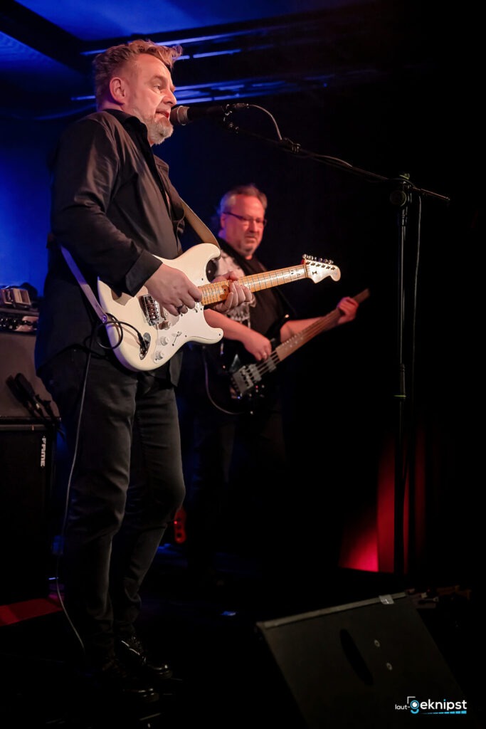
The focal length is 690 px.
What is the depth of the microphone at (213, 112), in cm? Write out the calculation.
Edges: (170, 114), (246, 107)
Real span across the view ≈ 29.1 cm
Span in the image = sqrt((246 - 170)^2 + (114 - 107)^2) = 76 px
Depth = focal length * real span / span in the image = 690 * 29.1 / 76 = 264.2 cm
